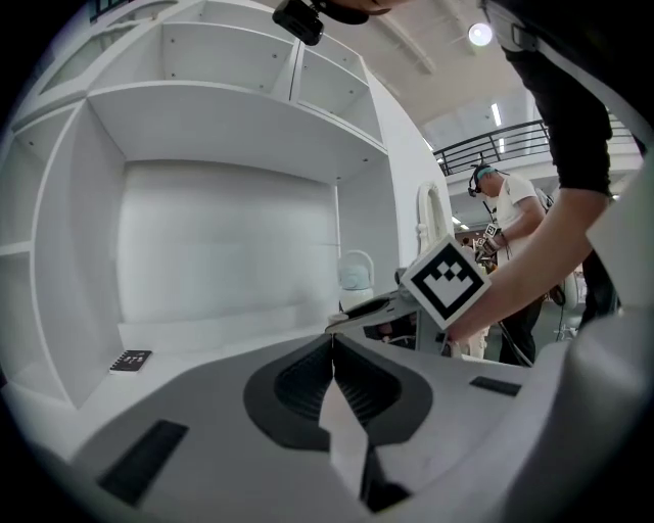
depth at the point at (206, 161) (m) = 0.327
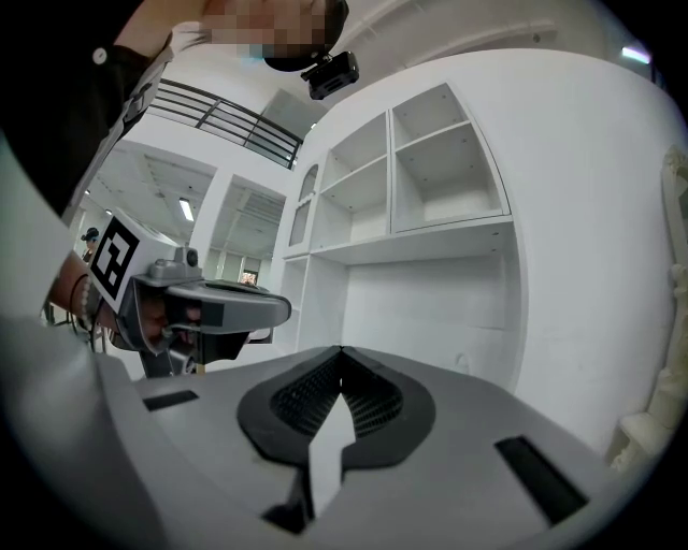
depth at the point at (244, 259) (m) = 5.281
